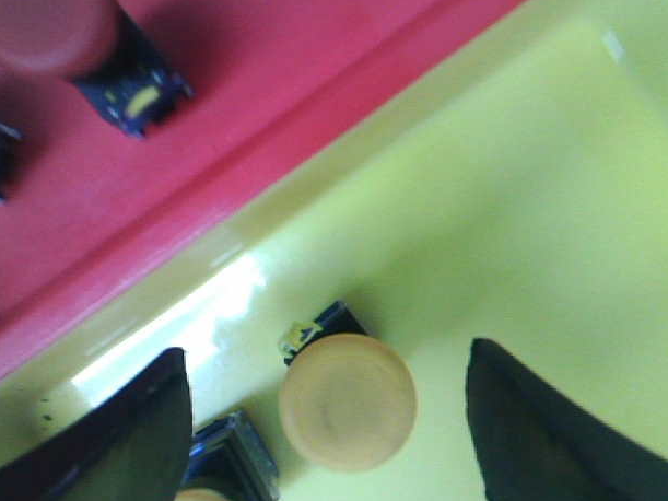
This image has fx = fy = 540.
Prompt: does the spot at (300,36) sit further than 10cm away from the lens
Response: yes

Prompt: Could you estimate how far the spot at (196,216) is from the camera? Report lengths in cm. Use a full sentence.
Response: The distance from the camera to the spot at (196,216) is 19.1cm.

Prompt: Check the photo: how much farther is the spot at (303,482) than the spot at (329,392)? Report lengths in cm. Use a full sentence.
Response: With the spot at (329,392) set to zero depth, the spot at (303,482) sits at 7.6cm.

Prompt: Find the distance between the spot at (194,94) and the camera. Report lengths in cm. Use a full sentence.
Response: From where the picture was taken, the spot at (194,94) is about 21.8cm away.

